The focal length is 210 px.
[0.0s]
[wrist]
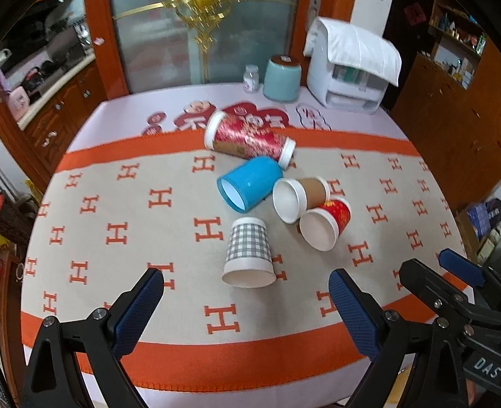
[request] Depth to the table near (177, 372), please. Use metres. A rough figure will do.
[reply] 0.21 m
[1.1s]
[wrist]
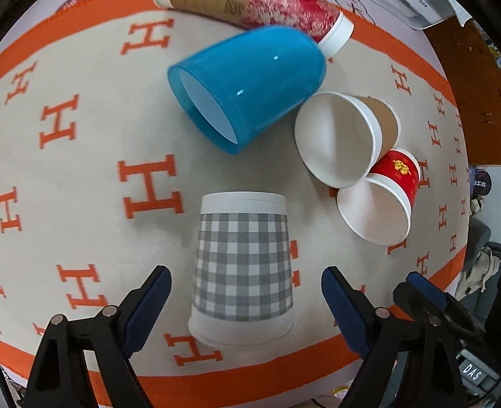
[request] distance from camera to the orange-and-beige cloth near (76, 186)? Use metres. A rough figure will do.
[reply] 0.12 m
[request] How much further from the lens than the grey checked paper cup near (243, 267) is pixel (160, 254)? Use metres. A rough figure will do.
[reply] 0.04 m
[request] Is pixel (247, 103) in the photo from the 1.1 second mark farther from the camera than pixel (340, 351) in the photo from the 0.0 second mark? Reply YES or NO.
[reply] NO
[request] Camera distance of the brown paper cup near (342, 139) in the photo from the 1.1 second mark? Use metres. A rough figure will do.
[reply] 0.14 m
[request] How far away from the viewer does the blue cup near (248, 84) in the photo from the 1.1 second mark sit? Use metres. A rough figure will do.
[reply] 0.10 m
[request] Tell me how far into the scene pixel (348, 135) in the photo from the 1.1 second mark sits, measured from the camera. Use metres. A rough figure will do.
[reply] 0.13 m
